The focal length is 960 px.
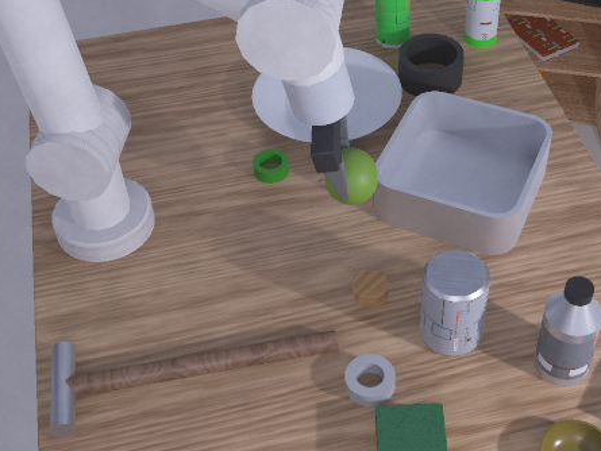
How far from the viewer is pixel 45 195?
1.325 m

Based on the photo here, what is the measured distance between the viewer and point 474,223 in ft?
3.853

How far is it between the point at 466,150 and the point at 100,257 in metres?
0.516

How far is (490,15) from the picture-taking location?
56.95 inches

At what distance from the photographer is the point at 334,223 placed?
125.8cm

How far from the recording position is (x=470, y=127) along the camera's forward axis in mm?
1330

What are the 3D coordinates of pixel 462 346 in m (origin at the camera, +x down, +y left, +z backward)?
(0.138, -0.185, -1.088)

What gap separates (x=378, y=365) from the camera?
108.2 cm

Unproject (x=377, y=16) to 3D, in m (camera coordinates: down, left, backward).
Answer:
(-0.322, -0.119, -1.470)

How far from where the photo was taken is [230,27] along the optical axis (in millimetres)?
1561

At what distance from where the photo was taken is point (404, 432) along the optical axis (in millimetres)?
1008

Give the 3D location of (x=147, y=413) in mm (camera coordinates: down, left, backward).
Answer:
(209, 169, -1082)

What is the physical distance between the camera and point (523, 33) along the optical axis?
8.635ft
